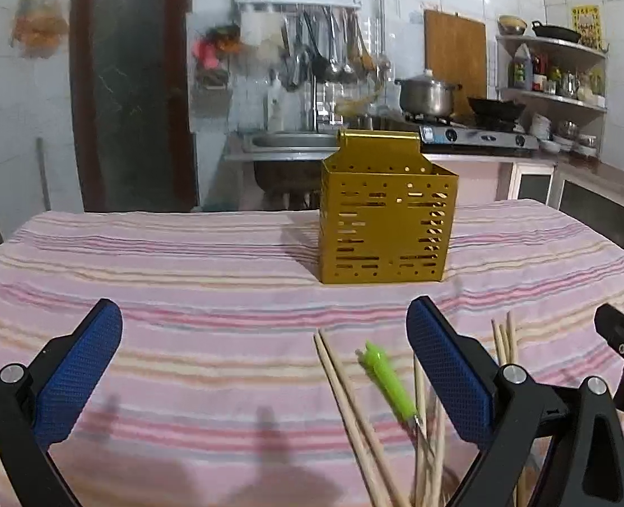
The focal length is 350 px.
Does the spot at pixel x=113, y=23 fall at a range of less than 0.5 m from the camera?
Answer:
no
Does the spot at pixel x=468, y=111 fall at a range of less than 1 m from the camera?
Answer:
no
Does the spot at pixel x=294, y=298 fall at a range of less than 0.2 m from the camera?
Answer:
no
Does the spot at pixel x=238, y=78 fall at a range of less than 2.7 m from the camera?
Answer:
yes
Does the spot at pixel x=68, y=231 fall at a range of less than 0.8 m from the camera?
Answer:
yes
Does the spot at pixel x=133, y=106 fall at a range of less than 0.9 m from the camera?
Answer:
no
